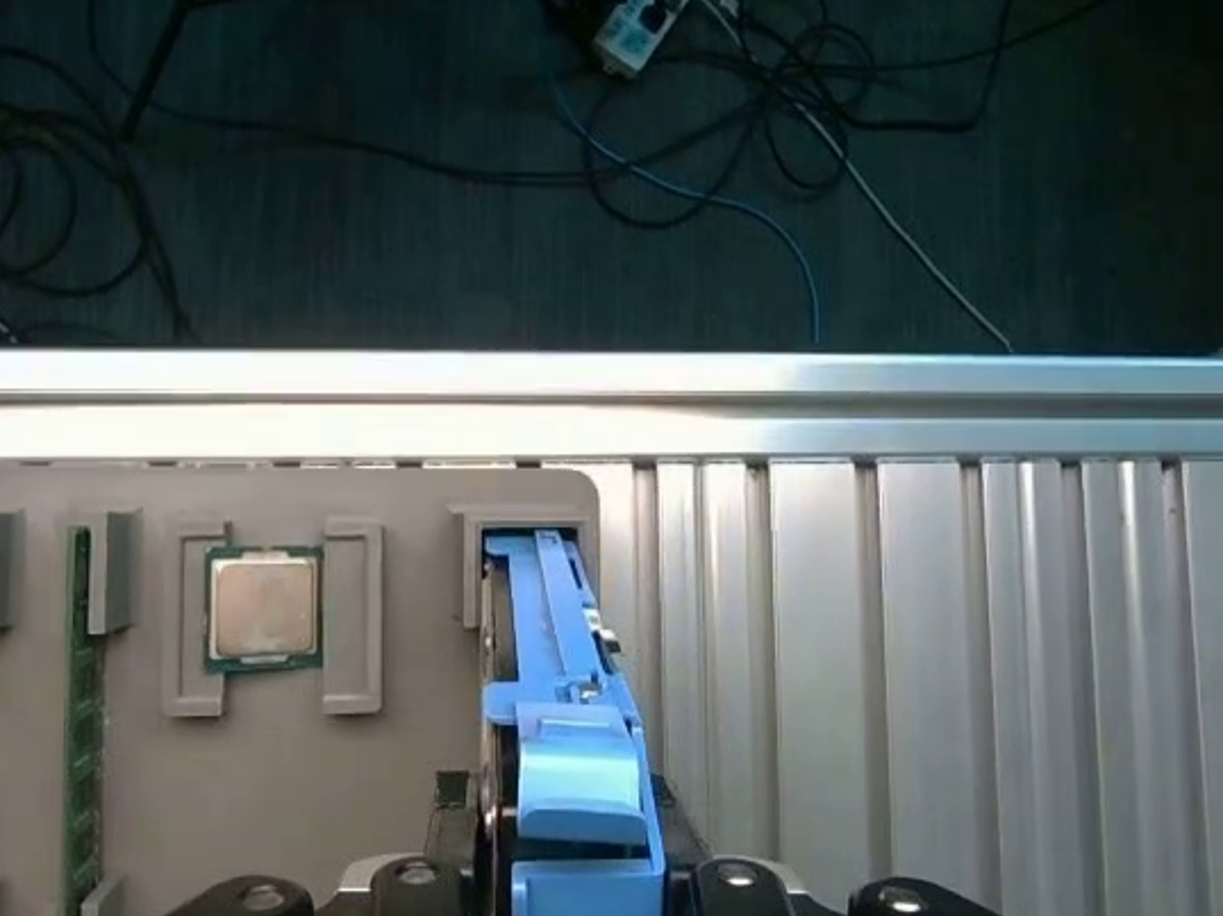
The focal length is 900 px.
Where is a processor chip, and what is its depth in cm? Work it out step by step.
Position in the image: (260, 589)
Edges: (263, 551), (263, 667)
Span in pixels = 667 - 551 = 116 px
True span ~ 3.5 cm
Depth = focal length * true span / span in pixels = 900 * 3.5 / 116 = 27.2 cm
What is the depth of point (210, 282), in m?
1.120
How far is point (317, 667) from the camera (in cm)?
27.4
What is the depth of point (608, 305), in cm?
117.1
